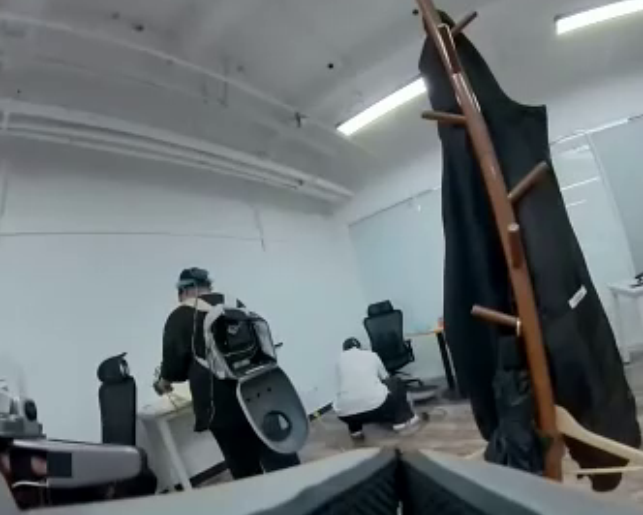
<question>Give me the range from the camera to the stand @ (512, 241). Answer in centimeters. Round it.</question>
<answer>38 centimeters</answer>
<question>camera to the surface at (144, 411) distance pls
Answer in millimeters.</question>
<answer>1959 millimeters</answer>
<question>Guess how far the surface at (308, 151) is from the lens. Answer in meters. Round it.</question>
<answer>4.25 meters</answer>
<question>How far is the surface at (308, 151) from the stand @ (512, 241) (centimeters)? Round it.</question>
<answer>417 centimeters</answer>
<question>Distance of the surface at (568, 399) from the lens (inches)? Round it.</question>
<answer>14 inches</answer>
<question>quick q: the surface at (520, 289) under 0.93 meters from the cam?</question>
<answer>yes</answer>
